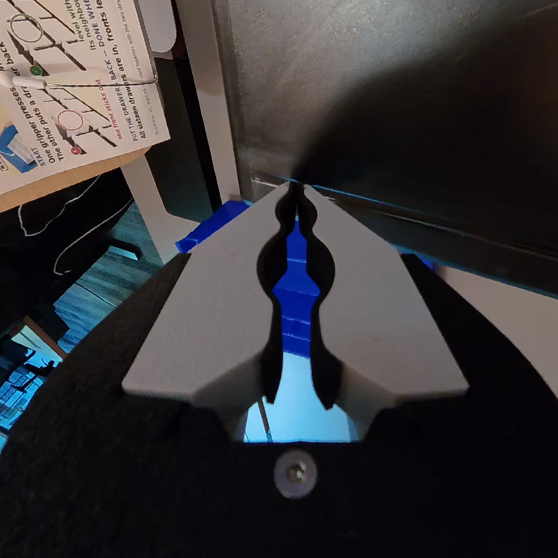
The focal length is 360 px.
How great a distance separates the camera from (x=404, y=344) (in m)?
0.07

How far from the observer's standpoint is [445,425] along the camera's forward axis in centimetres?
6.3

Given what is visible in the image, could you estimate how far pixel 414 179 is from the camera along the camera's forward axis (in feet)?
0.40

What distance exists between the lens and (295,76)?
11.1cm

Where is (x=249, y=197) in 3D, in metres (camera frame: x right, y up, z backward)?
(-0.013, 0.039, -0.166)

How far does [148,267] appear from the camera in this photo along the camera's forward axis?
255.7cm

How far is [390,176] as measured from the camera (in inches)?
4.88

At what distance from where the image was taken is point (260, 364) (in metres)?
0.07

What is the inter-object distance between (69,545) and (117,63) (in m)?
0.29

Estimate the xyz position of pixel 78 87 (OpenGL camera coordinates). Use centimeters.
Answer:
(-14.6, 14.2, -25.5)

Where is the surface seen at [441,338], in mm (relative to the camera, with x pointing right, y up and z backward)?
(34, -11, -75)

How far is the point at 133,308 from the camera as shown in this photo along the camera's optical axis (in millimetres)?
84

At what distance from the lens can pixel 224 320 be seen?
8.1 centimetres
